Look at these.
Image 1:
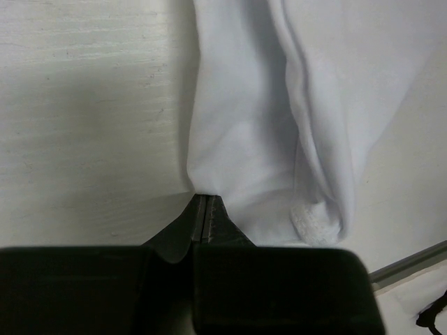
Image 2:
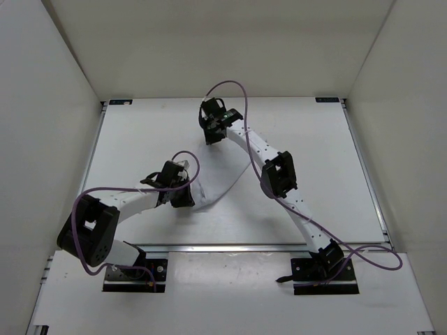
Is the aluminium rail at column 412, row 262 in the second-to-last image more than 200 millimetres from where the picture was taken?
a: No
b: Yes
b
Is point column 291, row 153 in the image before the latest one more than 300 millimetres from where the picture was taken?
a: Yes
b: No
b
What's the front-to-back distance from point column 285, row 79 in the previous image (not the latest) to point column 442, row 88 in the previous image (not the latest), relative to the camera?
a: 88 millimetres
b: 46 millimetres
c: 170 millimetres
b
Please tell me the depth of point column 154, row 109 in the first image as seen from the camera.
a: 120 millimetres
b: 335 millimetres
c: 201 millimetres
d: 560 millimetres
a
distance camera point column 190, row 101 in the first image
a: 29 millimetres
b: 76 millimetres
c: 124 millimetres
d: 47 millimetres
c
